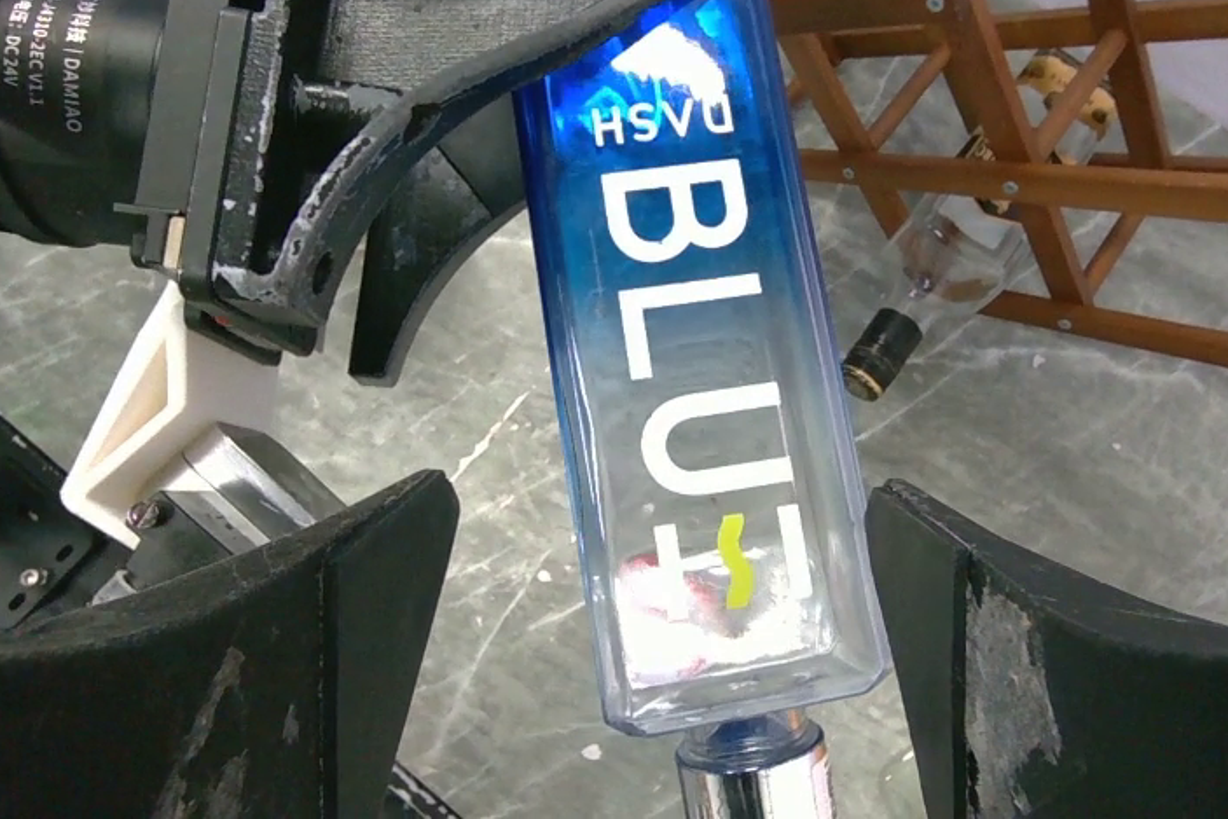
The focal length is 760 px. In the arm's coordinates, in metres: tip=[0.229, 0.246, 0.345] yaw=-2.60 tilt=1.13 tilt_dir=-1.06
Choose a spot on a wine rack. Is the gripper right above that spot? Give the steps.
Wine rack: at (1157, 191)
Going straight down, the gripper lands at: (660, 491)
Offset right in the image ≈ 0.213 m
Offset up in the image ≈ 0.146 m
Image right, in the arm's axes = (cos(yaw), sin(yaw)) = (cos(-2.60), sin(-2.60)) = (-0.857, -0.516)
Image up, in the arm's axes = (-sin(yaw), cos(yaw)) = (0.516, -0.857)
Move = offset right × image right + offset up × image up = 0.213 × (-0.857, -0.516) + 0.146 × (0.516, -0.857) = (-0.107, -0.235) m
Goal = tip + move = (0.229, 0.246) + (-0.107, -0.235) = (0.122, 0.011) m
Distance to move = √((-0.107)² + (-0.235)²) = 0.258 m
Lined up (within 0.02 m)? 0.258 ≥ 0.02, so no
